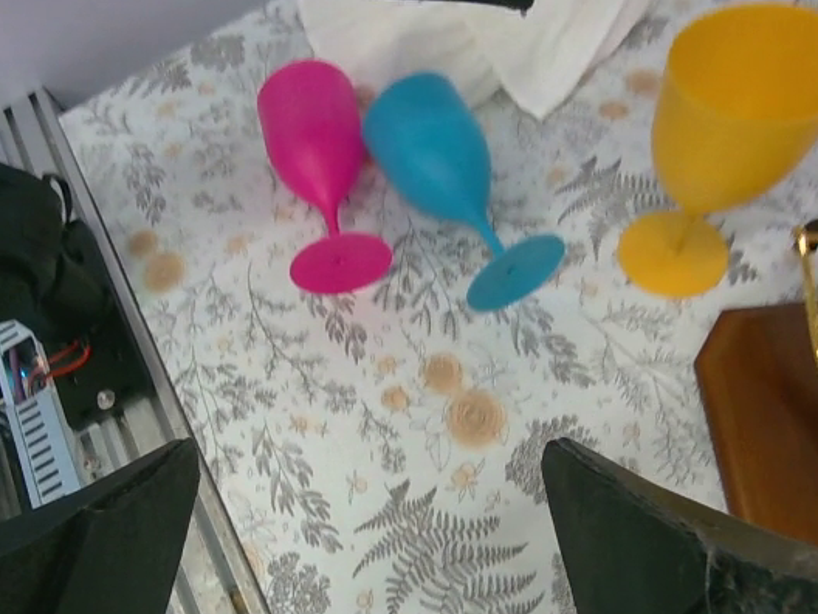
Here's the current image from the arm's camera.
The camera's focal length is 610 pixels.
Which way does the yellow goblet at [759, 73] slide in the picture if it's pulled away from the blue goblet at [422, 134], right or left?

right

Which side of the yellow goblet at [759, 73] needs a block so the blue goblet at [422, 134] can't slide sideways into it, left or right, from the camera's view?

left

